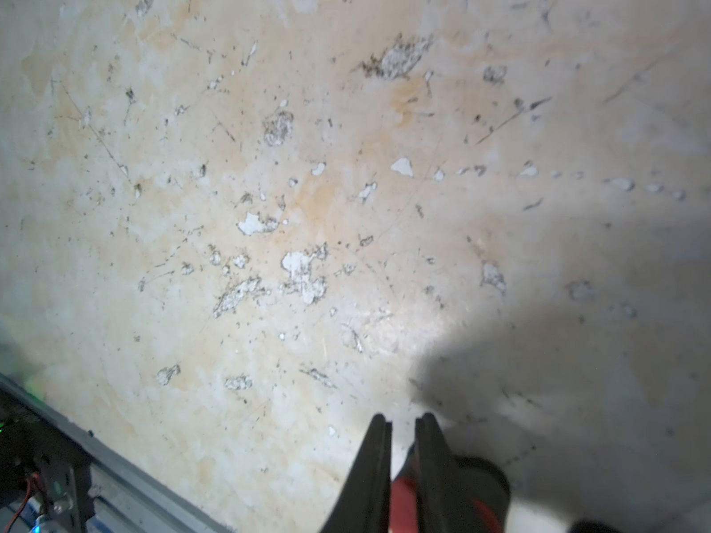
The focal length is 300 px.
The surface at column 326, row 383 has a depth from the camera of 12.9 cm.
Comparing how far the surface at column 168, row 92 and the surface at column 610, row 404 are from the camera, the nearer is the surface at column 610, row 404.
Relative to the camera, the surface at column 148, row 515 sits at a depth of 22.8 cm.
The range from the camera to the surface at column 383, row 202 is 10.3 cm.
The range from the camera to the surface at column 410, row 149 is 9.5 cm.
